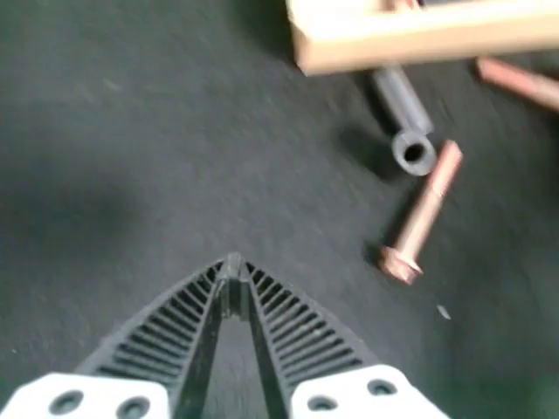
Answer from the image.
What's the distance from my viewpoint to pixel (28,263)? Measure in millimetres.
about 204 millimetres
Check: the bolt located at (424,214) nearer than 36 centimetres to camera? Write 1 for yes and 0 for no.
1
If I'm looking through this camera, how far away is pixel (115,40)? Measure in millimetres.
about 211 millimetres
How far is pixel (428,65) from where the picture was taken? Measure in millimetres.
about 207 millimetres
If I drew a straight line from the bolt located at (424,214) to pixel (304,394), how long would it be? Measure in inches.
about 6 inches
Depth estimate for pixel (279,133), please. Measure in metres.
about 0.21 metres
